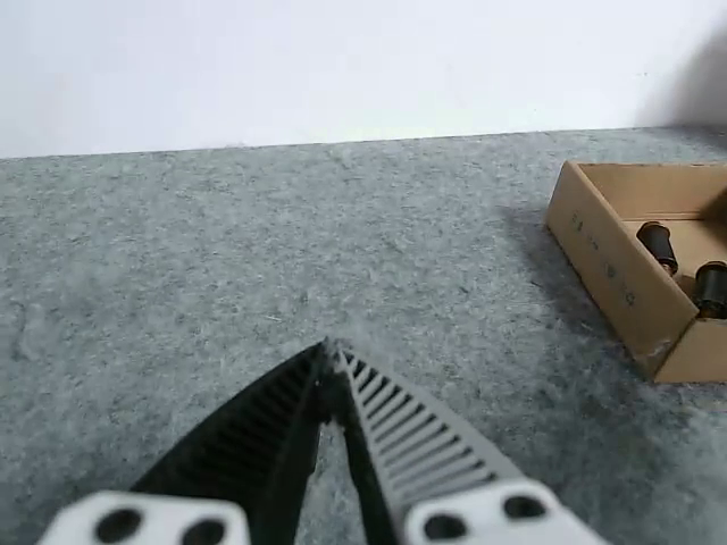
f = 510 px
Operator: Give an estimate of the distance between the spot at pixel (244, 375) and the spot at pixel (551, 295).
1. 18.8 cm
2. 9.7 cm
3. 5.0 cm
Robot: 1
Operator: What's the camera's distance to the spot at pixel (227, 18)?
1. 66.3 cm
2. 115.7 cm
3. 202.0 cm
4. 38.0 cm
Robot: 4
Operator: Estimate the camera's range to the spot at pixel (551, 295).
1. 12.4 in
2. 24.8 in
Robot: 1
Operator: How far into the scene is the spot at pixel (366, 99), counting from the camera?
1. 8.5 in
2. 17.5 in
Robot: 2
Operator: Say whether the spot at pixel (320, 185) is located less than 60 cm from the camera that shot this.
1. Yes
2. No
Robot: 1
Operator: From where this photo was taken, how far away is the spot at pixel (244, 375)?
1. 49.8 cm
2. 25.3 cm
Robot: 2
